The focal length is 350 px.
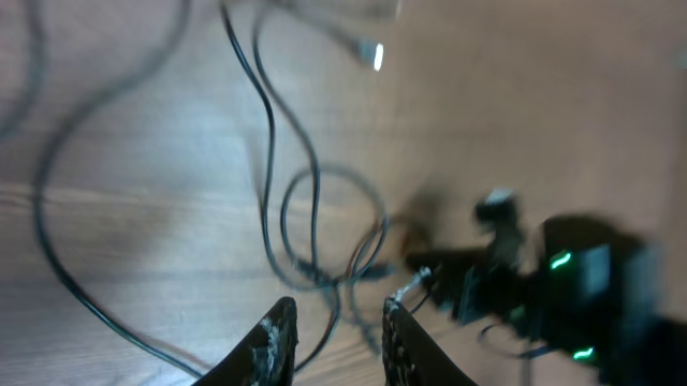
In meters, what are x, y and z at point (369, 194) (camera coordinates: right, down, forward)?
(0.029, 0.001, 0.406)

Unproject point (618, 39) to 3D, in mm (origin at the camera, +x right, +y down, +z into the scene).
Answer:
(505, -286, 636)

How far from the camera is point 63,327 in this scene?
0.278 metres

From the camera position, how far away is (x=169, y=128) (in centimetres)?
30.0

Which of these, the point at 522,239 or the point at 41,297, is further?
the point at 522,239

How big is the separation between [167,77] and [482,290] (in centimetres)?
35.3

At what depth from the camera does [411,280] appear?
0.449 metres

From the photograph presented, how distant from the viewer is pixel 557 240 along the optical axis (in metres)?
0.267

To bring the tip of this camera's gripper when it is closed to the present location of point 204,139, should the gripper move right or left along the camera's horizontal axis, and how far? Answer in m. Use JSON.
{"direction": "left", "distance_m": 0.126}

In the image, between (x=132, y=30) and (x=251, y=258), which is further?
(x=251, y=258)

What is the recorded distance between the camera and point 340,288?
0.399 metres

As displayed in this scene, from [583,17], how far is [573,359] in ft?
1.845

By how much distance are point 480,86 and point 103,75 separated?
43.1cm

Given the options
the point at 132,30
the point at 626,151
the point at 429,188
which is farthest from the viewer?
the point at 626,151

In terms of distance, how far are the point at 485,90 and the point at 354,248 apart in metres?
0.287

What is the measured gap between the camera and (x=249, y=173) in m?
0.337

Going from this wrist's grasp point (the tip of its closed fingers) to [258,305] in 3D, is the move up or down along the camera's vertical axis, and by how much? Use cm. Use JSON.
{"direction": "down", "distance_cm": 7.9}

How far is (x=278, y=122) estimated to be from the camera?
34.5 cm

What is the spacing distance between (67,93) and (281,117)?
0.562 ft

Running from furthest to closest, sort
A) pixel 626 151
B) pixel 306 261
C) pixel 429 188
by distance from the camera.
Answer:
pixel 626 151, pixel 429 188, pixel 306 261

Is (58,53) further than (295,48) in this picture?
No

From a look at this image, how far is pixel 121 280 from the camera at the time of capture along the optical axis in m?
0.294

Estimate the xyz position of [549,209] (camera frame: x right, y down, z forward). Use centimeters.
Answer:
(34.2, 2.6, 58.0)

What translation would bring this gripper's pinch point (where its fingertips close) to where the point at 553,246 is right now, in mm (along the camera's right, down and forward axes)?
(163, 7, 174)

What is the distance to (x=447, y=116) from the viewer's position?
1.482ft

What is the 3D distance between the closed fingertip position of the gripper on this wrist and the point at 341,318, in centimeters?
32.8

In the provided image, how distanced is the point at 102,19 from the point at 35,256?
19.1 centimetres
